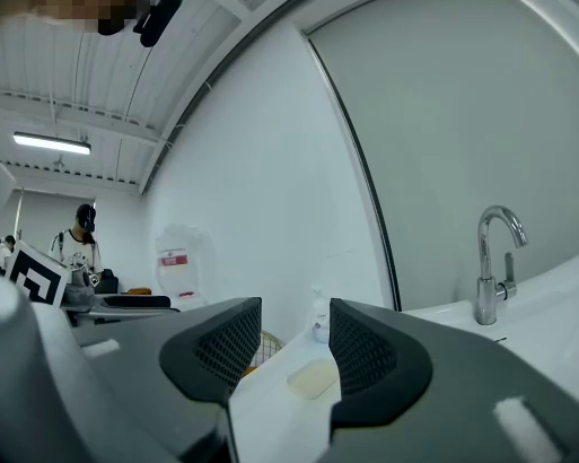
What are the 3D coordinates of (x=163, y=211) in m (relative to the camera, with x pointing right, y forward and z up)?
(-1.562, 1.832, 0.223)

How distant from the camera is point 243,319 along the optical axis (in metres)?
0.084

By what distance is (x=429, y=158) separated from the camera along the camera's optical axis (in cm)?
44.9

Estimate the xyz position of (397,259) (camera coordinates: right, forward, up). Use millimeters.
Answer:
(367, 517, -99)

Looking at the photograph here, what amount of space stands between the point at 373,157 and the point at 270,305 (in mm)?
723

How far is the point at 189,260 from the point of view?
40.28 inches

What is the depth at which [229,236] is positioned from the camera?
0.876 m

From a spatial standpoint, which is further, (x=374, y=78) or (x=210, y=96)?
(x=210, y=96)

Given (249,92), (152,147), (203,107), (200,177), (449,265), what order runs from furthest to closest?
(152,147) > (203,107) > (200,177) > (249,92) > (449,265)

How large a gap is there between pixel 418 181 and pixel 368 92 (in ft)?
1.498

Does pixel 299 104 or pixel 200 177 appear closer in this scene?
pixel 299 104

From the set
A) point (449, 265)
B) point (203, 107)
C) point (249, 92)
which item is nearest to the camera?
point (449, 265)

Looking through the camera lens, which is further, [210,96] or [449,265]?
[210,96]

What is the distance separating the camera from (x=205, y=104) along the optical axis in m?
1.256

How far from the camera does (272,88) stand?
2.362 ft

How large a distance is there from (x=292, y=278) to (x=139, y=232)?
12.205ft

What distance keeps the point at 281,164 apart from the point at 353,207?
35.3cm

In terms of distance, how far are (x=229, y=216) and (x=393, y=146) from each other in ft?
2.694

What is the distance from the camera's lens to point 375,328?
0.062 metres

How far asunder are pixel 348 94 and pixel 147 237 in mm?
3626

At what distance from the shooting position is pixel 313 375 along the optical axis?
310 millimetres

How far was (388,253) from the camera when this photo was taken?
0.532 meters

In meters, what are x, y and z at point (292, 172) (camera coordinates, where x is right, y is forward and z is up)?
(0.012, 0.630, 0.228)
